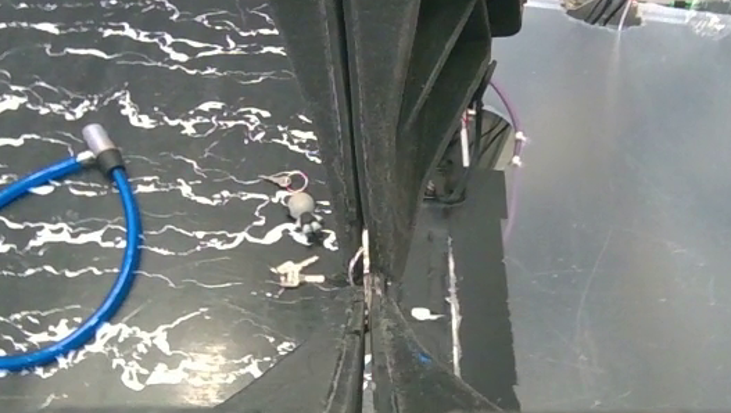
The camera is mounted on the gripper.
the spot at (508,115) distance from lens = 71.6 centimeters
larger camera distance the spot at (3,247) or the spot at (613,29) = the spot at (613,29)
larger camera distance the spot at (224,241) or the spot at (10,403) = the spot at (224,241)
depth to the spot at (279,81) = 71.0 centimeters
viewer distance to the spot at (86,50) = 70.8 centimeters
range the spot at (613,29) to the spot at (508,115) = 25.3 centimeters
